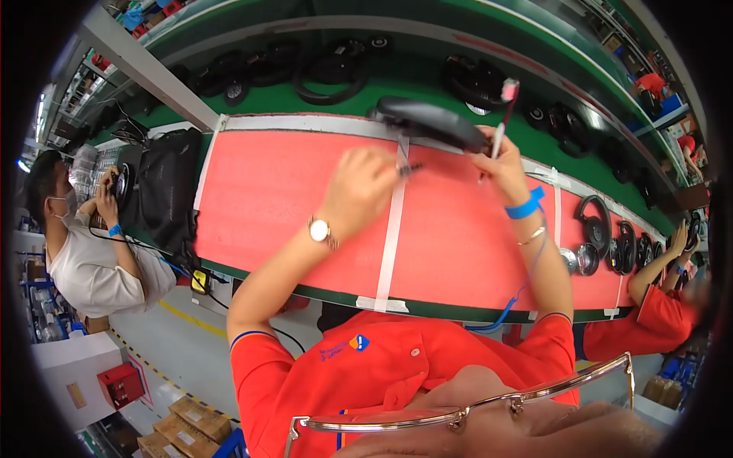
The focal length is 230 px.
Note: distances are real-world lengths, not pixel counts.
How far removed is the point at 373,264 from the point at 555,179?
17.54 inches

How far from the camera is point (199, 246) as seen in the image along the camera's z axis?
0.386 metres

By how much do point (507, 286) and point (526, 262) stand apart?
0.074 meters

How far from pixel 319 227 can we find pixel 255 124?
311 millimetres

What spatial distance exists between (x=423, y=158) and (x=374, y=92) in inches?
6.98

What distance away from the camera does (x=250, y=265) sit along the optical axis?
375 millimetres

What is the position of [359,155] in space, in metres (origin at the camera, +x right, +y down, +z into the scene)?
(-0.013, -0.095, 0.271)

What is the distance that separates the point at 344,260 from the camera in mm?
368

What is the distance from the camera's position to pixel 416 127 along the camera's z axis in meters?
0.290

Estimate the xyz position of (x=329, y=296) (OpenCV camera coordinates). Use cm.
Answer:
(-6.8, 10.2, 37.5)

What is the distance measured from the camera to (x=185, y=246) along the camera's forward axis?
14.56 inches

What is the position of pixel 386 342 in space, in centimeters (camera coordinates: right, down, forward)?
(2.1, 14.2, 28.5)

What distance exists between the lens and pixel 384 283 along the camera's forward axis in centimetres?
37.5

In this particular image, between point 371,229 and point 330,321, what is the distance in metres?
0.260

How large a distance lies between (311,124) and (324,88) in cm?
8.1

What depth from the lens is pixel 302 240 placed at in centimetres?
29.9

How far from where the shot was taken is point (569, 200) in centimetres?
38.5

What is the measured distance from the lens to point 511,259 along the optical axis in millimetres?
375
